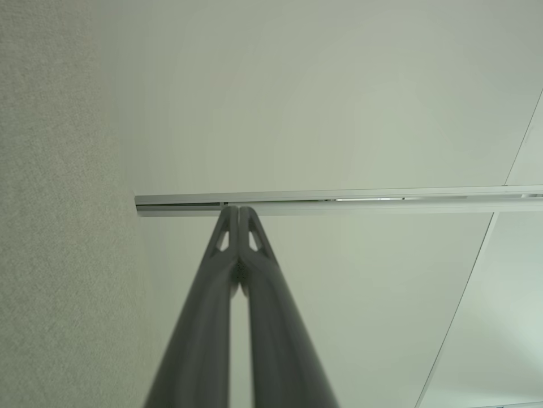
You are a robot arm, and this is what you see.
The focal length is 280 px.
[request] Of the spot at pixel <381, 31> and the spot at pixel <26, 189>, which has the smaller depth?
A: the spot at pixel <26, 189>
B: the spot at pixel <381, 31>
[reply] A: the spot at pixel <26, 189>
[request] The spot at pixel <235, 153> is it farther from camera than the spot at pixel <324, 24>?
A: Yes
B: No
[reply] A: Yes
[request] What distance is the spot at pixel <85, 269> from the camera at?
A: 49.4 centimetres
B: 183.2 centimetres
C: 95.2 centimetres
D: 25.7 centimetres
[reply] D: 25.7 centimetres
[request] Is the spot at pixel <57, 190> or is the spot at pixel <106, 111> the farther one from the camera?
A: the spot at pixel <57, 190>
B: the spot at pixel <106, 111>
[reply] B: the spot at pixel <106, 111>
[request] Find the real distance, not the image one, between the spot at pixel <324, 24> and the spot at pixel <26, 189>.
A: 43.0 centimetres
B: 61.9 centimetres
[reply] B: 61.9 centimetres
[request] Determine the distance from the spot at pixel <381, 31> to the spot at pixel <235, 153>.
A: 41.9 centimetres
B: 156.2 centimetres
C: 65.0 centimetres
D: 100.7 centimetres
[reply] A: 41.9 centimetres
